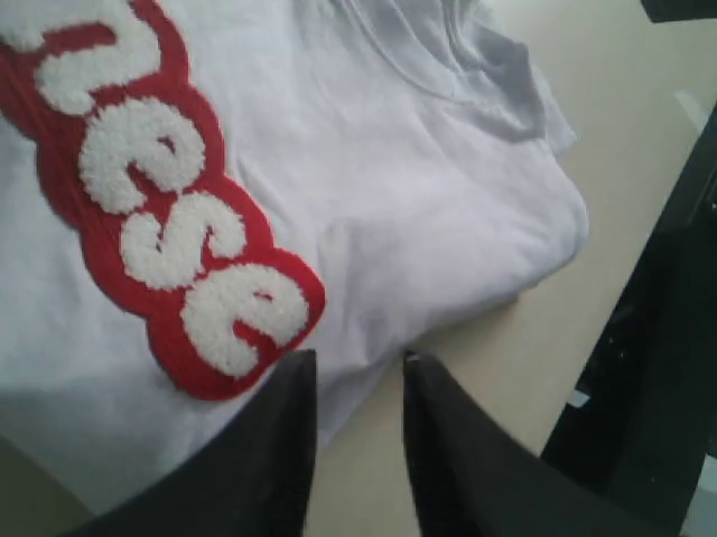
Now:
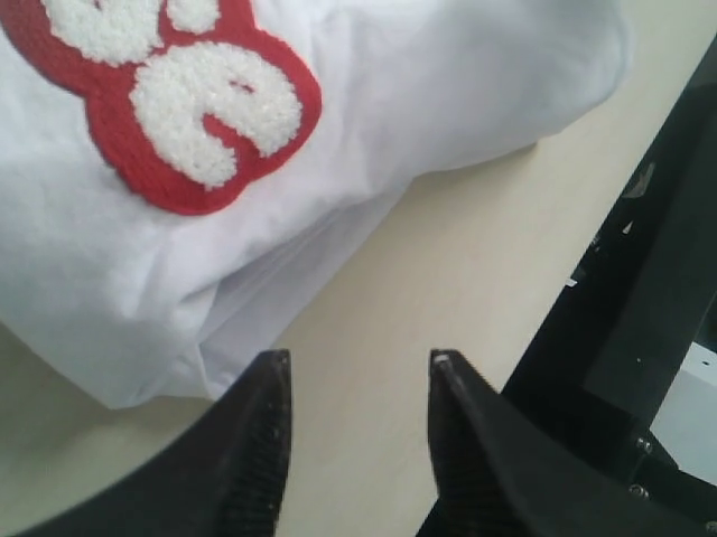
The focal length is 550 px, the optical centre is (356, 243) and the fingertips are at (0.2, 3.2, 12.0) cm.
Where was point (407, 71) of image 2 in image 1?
[393, 262]
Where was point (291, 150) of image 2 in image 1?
[300, 339]
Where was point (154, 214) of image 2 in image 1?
[193, 403]
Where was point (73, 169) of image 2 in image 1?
[136, 376]
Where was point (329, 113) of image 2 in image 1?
[332, 306]
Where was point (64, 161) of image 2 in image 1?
[130, 371]
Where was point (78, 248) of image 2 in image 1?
[136, 437]
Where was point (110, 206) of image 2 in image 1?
[161, 401]
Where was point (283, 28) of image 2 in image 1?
[295, 243]
